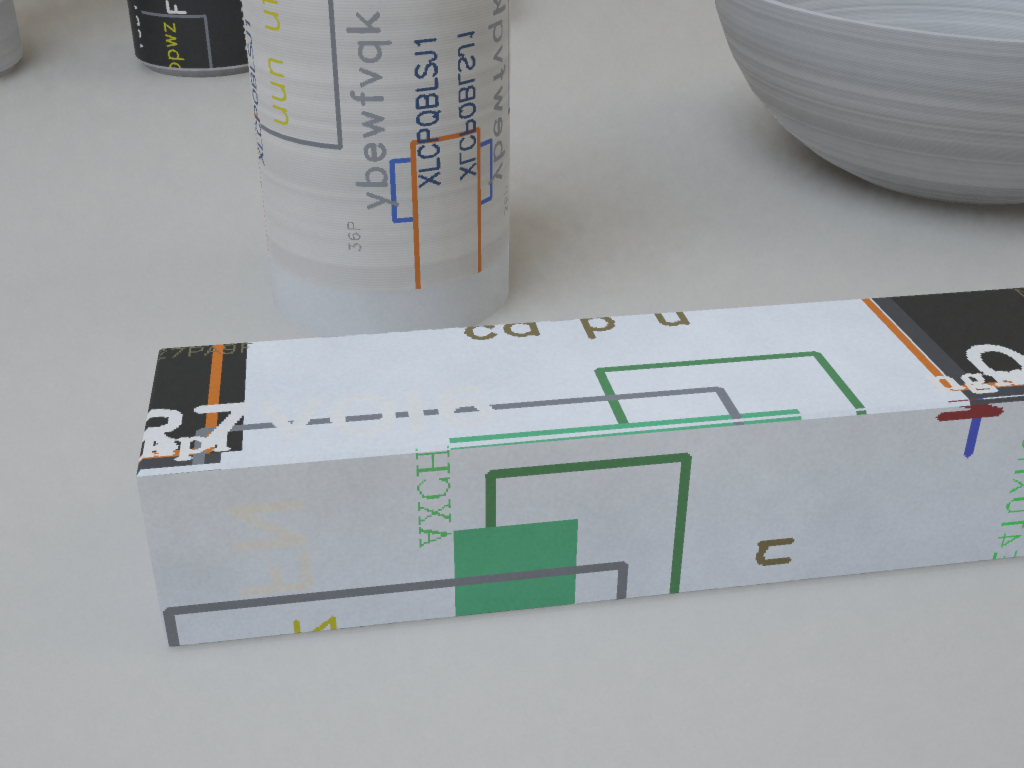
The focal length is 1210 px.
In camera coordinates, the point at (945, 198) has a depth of 39.8cm.
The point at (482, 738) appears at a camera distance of 19.6cm.
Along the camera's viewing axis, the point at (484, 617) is 22.2cm out.
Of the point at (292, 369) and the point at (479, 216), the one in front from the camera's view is the point at (292, 369).
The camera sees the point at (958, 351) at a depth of 23.2cm.
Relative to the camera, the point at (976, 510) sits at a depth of 22.9cm.
